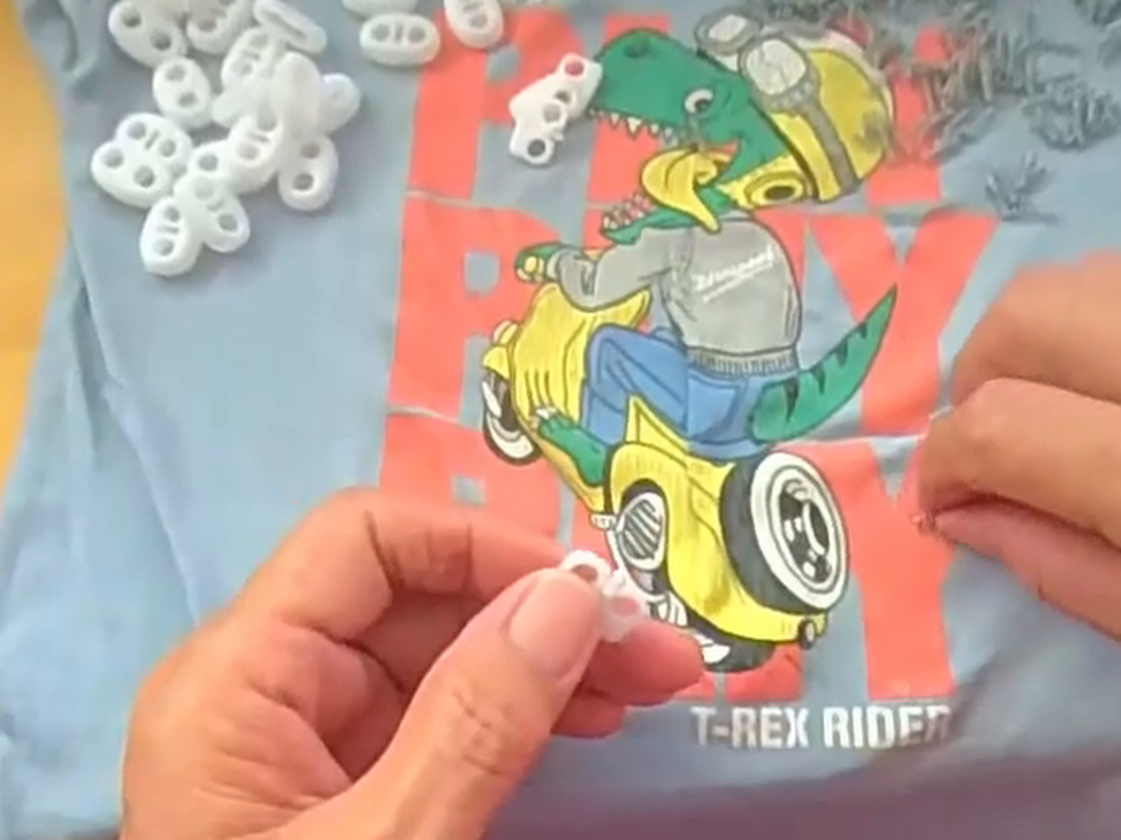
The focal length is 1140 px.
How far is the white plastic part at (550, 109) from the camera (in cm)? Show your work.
Edges: (583, 56), (513, 156)
Physical size ≈ 3.4 cm
Size in the image = sqrt((583 - 513)^2 + (156 - 56)^2) = 122 px
Distance = focal length * physical size / size in the image = 1140 * 3.4 / 122 = 31.8 cm
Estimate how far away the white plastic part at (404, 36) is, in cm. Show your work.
Edges: (359, 39), (440, 39)
Physical size ≈ 2.3 cm
Size in the image = 440 - 359 = 81 px
Distance = focal length * physical size / size in the image = 1140 * 2.3 / 81 = 32.4 cm
